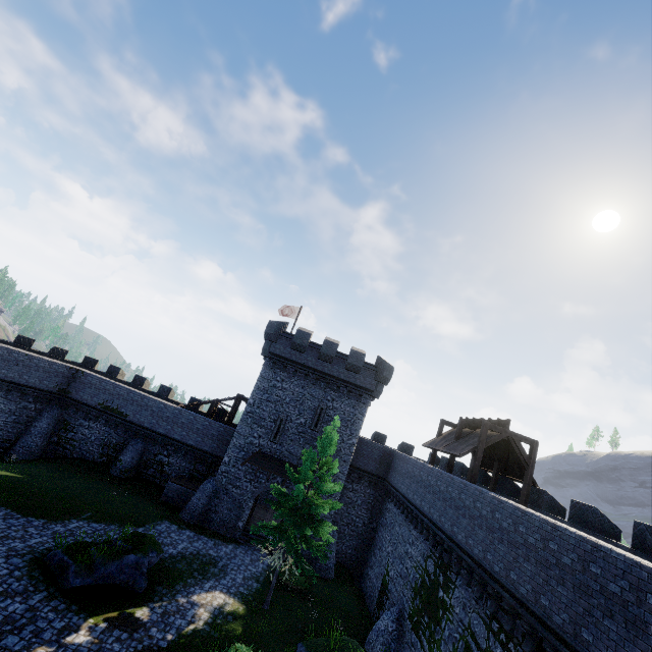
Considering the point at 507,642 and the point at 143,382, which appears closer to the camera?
the point at 507,642

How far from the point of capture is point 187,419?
98.8 ft

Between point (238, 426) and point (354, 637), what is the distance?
1559 centimetres

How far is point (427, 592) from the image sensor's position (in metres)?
16.6

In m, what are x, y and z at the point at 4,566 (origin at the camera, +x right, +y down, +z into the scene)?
(-13.23, 9.91, 13.41)

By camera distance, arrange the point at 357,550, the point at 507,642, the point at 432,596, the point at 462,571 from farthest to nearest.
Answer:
the point at 357,550, the point at 432,596, the point at 462,571, the point at 507,642

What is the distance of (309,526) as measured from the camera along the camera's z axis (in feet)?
57.0

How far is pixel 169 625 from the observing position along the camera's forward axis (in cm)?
1416

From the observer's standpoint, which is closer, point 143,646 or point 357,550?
point 143,646

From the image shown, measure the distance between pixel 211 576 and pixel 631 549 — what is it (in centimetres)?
2023

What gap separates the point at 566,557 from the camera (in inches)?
366

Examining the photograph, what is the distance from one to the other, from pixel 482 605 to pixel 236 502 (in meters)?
18.9

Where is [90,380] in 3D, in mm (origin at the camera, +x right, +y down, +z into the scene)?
(-22121, 5112, 30578)

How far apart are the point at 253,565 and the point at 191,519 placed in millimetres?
6151

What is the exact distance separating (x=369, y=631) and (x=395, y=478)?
9.41 meters

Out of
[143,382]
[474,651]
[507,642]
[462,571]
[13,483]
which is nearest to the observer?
[507,642]

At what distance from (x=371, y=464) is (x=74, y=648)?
72.0ft

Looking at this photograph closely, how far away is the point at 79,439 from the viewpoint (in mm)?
29703

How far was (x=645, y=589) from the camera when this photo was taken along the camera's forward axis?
720 cm

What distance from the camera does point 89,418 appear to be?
3019cm

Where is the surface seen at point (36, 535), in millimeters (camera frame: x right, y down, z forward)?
(-14461, 10446, 16266)

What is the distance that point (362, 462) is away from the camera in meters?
29.3
